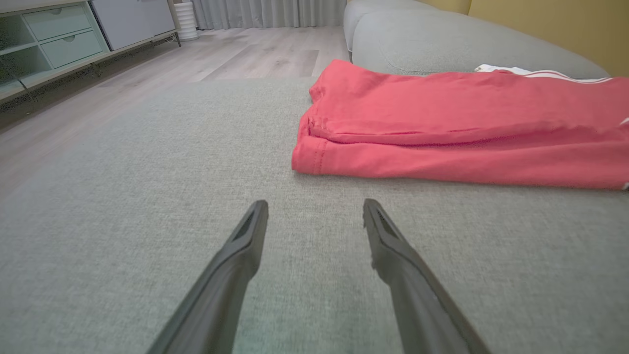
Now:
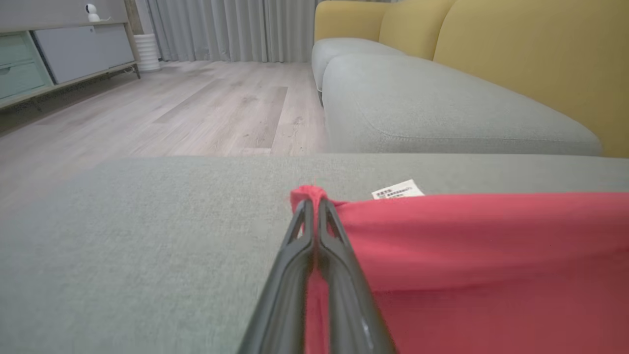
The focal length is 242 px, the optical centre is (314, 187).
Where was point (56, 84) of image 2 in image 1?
[111, 51]
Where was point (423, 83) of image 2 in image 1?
[446, 30]
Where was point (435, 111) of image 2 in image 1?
[450, 50]
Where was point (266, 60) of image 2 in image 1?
[298, 25]
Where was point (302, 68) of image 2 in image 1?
[334, 31]
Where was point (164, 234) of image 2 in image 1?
[239, 101]
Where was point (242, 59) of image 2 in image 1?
[274, 25]
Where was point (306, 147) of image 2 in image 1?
hidden
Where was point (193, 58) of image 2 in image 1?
[228, 26]
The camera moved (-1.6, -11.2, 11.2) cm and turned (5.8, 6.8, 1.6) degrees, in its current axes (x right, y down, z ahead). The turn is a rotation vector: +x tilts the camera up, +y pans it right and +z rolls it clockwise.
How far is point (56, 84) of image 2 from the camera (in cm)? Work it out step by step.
Same point in image 1: (111, 51)
Lens distortion: too large to triangulate
Estimated depth ≈ 143.9 cm
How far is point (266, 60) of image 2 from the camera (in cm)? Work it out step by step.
Same point in image 1: (298, 25)
Lens distortion: small
Corrected for the turn = (298, 25) rotated by (-5.8, -6.8, -1.6) degrees = (267, 57)
Shift in y = 57 − 60 = -3 px, too small to triangulate
Estimated depth ≈ 314.9 cm
